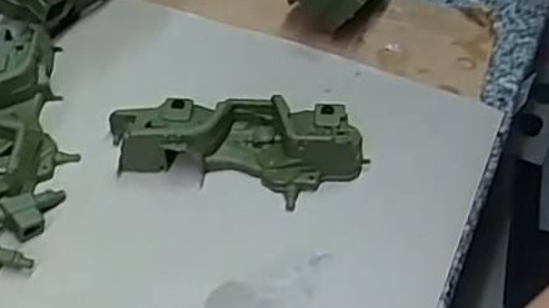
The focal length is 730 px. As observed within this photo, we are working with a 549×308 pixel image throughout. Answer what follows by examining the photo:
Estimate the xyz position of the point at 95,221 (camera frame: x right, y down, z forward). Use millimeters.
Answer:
(-126, 48, 514)

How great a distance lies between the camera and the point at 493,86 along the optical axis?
634mm

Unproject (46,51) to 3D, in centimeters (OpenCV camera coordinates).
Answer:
(-19.0, -8.5, 61.3)

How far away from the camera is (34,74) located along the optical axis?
0.573 m

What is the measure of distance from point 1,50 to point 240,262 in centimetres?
27.8

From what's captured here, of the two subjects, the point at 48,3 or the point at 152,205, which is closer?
the point at 152,205

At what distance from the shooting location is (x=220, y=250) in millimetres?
502

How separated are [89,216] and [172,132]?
0.084 meters

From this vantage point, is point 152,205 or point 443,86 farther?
point 443,86

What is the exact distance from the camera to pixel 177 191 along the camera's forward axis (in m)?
0.537

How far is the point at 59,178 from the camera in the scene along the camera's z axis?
1.767 ft

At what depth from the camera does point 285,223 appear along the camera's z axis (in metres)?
0.521

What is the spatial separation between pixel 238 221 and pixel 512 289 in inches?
40.43

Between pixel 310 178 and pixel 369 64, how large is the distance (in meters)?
0.153

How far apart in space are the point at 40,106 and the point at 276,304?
255mm

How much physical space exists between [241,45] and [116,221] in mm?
206

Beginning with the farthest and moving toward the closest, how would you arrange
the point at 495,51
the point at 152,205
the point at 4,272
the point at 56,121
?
the point at 495,51 → the point at 56,121 → the point at 152,205 → the point at 4,272

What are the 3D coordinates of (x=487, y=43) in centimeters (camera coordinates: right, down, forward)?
(19.5, -10.2, 67.2)

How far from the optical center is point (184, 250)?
0.503 m

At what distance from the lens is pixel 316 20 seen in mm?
637

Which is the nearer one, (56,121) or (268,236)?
(268,236)

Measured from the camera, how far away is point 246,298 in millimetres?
474

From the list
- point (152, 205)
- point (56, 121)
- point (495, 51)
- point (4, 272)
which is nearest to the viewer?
point (4, 272)
